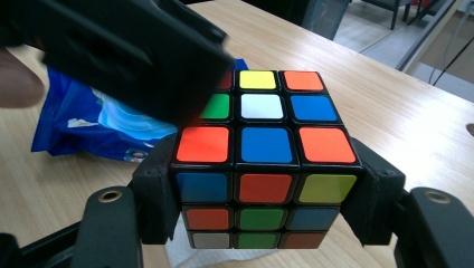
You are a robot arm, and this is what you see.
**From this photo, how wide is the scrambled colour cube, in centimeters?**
5.1

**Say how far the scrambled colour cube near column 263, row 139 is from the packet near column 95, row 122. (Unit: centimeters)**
19.4

